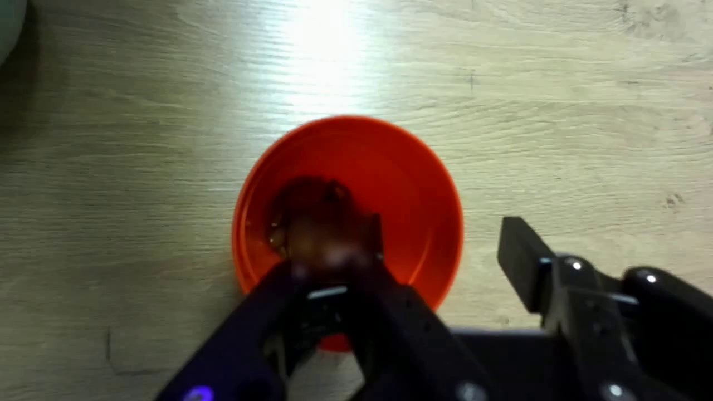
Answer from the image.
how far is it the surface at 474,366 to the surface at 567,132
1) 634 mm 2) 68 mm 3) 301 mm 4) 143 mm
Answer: 3) 301 mm
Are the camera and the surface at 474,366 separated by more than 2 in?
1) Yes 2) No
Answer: 1) Yes
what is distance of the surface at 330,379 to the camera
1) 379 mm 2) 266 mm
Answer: 2) 266 mm
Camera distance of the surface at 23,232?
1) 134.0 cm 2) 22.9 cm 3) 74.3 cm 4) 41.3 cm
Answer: 2) 22.9 cm
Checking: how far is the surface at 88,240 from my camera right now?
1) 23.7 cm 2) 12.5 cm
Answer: 1) 23.7 cm
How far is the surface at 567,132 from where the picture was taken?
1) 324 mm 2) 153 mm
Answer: 1) 324 mm
